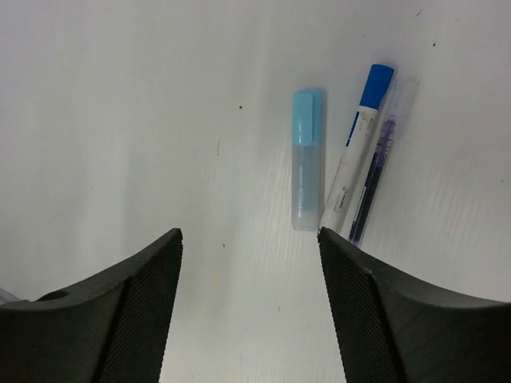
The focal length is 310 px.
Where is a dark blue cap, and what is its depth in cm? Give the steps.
Pixel: (375, 84)
Endpoints: (369, 108), (384, 65)
Apparent span = √((384 - 369)² + (108 - 65)²) = 46 px
True span ≈ 3.1 cm
Depth = focal length × true span / apparent span = 310 × 3.1 / 46 = 20.9 cm
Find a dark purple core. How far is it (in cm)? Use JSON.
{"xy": [379, 162], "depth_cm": 23.8}
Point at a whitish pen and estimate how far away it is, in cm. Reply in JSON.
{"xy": [351, 164], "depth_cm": 24.3}
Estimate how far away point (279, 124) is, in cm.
27.5
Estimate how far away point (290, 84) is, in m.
0.266
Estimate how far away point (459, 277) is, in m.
0.232
